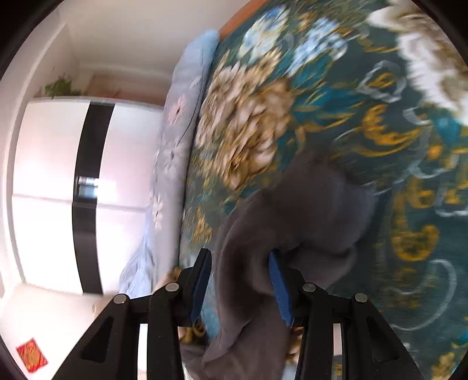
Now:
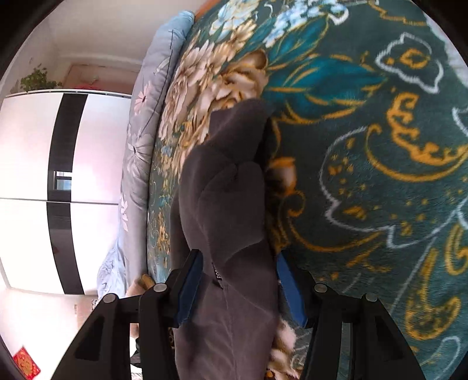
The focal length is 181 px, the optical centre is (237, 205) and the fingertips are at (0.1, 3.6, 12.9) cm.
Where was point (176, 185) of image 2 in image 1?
[219, 182]
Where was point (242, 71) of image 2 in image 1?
[274, 92]
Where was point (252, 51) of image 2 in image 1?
[280, 77]
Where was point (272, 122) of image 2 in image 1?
[299, 130]
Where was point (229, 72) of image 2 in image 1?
[263, 93]
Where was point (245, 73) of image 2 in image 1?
[276, 94]
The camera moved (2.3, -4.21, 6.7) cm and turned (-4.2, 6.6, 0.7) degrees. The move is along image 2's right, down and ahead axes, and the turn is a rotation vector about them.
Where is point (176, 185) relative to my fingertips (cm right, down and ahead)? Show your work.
Same point in image 1: (219, 182)
Lens distortion: too large to triangulate
Depth by eye ≈ 29.7 cm
Right of the camera ≈ -10.6 cm
Down from the camera ≈ -3.5 cm
Offset = (right, down, depth) - fingertips = (-10.6, -3.5, 29.7) - (0.1, 3.6, 12.9) = (-10.7, -7.1, 16.8) cm
Between the fingers? no
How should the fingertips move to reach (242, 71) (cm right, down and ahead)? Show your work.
Same point in image 1: (274, 92)
Lens distortion: too large to triangulate
Depth by eye ≈ 16.8 cm
Right of the camera ≈ 0.6 cm
Down from the camera ≈ -15.8 cm
Offset = (right, down, depth) - fingertips = (0.6, -15.8, 16.8) - (0.1, 3.6, 12.9) = (0.5, -19.4, 3.9) cm
Between the fingers? no
